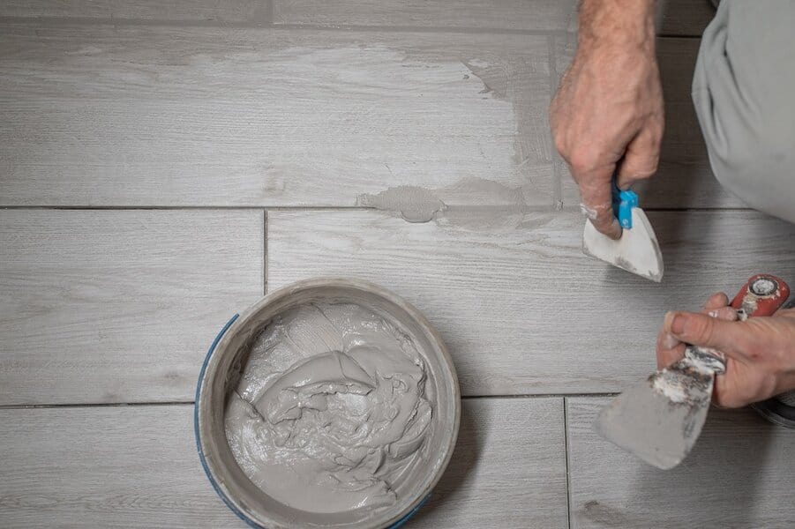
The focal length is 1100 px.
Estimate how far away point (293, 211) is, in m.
1.212
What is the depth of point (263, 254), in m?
1.202
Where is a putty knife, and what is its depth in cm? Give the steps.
Pixel: (680, 391)
Endpoints: (627, 449), (779, 279)
Apparent size = √((779 − 627)² + (449 − 279)²) = 228 px
True size ≈ 20.5 cm
Depth = focal length × true size / apparent size = 1100 × 20.5 / 228 = 98.9 cm
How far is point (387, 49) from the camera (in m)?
1.251
